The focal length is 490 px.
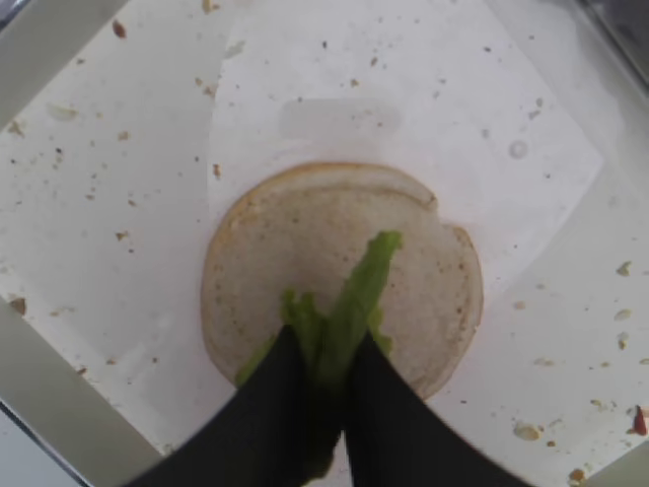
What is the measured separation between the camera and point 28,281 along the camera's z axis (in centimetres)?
17.8

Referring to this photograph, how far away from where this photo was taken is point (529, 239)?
0.17 metres

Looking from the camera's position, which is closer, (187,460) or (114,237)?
(187,460)

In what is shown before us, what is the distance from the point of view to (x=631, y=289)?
0.17m

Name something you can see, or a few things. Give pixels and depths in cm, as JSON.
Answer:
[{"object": "tray", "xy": [90, 183], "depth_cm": 17.0}]

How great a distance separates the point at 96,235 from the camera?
17.4 cm

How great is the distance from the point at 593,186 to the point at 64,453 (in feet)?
0.65

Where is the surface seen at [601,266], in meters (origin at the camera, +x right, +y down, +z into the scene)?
(0.094, 0.013, 0.171)

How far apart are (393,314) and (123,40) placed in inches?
4.92

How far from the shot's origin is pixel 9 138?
0.551 feet

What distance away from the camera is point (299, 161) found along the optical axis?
167mm

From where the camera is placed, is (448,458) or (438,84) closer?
(448,458)

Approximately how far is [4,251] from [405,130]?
0.479 ft

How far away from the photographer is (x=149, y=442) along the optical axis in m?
0.19

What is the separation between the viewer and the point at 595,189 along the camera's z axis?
0.17 m

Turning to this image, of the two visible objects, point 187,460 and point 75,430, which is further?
point 75,430

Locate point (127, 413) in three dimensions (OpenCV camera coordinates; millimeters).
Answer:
(-76, 70, 189)

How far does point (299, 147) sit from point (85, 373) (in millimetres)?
116
